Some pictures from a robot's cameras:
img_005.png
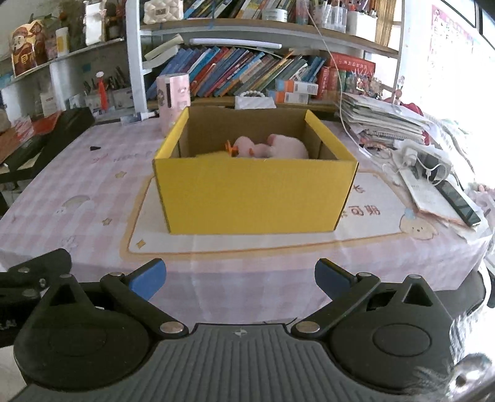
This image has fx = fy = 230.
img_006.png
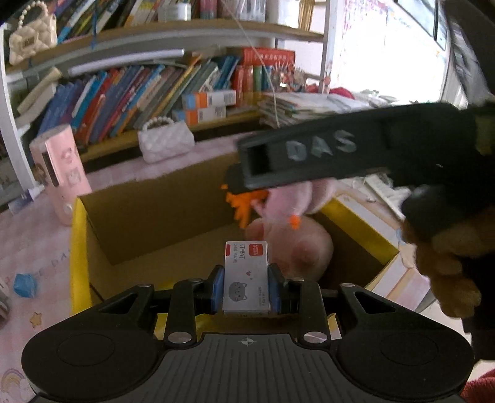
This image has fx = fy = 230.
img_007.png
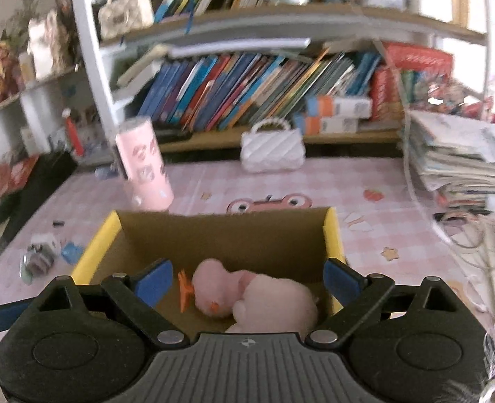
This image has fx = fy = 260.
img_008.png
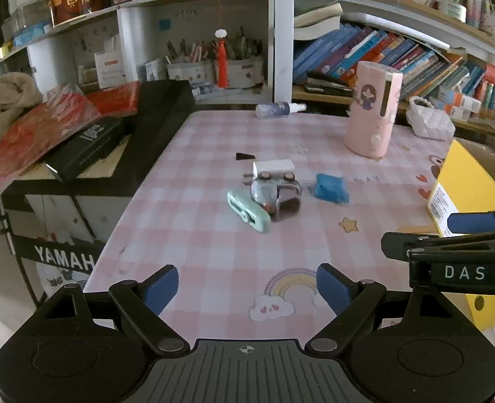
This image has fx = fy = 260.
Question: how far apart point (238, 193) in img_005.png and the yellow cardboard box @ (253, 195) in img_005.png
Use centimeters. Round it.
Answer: approx. 2cm

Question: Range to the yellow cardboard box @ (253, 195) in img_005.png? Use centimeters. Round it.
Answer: approx. 28cm

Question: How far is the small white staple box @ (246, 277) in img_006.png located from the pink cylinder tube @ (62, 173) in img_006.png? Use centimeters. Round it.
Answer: approx. 35cm

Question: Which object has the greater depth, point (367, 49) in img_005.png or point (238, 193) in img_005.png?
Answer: point (367, 49) in img_005.png

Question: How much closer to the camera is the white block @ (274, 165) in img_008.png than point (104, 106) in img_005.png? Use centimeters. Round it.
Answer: 33cm

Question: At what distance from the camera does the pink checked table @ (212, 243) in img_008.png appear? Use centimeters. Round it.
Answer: approx. 30cm

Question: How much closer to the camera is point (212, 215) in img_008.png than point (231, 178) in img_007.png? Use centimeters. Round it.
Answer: 20cm

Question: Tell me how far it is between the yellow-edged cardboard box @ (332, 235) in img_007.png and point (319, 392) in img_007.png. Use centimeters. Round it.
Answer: approx. 19cm

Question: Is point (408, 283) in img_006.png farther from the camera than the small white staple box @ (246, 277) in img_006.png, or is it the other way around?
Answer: point (408, 283) in img_006.png

